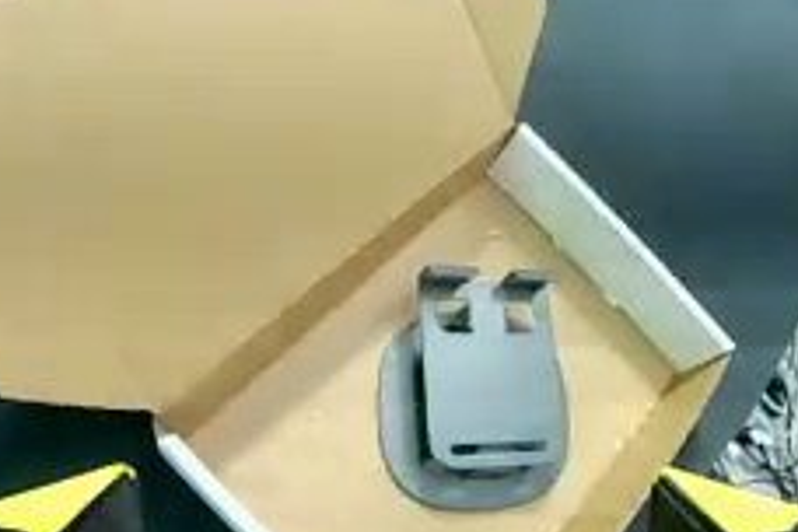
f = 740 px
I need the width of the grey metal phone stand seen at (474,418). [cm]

The grey metal phone stand seen at (474,418): about 7.3 centimetres.

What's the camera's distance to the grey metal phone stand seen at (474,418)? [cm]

27.1 centimetres, roughly.

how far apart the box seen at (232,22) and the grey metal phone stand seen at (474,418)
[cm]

My estimate is 16.6 centimetres.

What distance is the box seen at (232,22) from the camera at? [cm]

About 22.8 centimetres from the camera.

